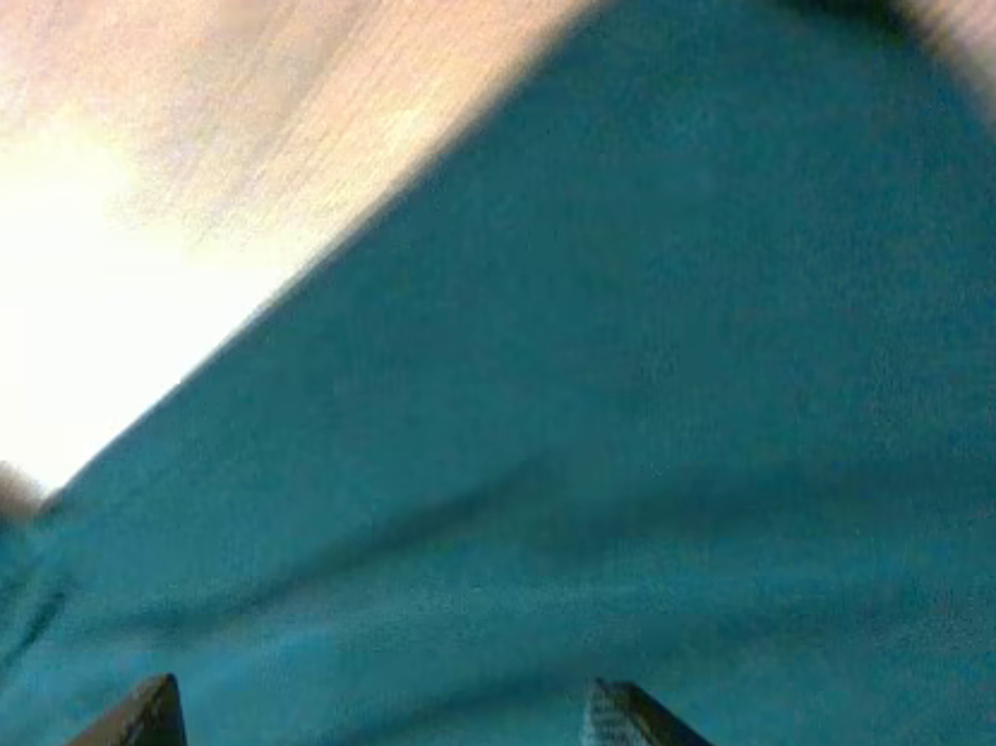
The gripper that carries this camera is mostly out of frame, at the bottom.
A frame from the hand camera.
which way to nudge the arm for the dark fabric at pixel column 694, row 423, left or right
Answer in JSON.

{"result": "right"}

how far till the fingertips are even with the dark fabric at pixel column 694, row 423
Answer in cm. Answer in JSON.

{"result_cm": 12.4}

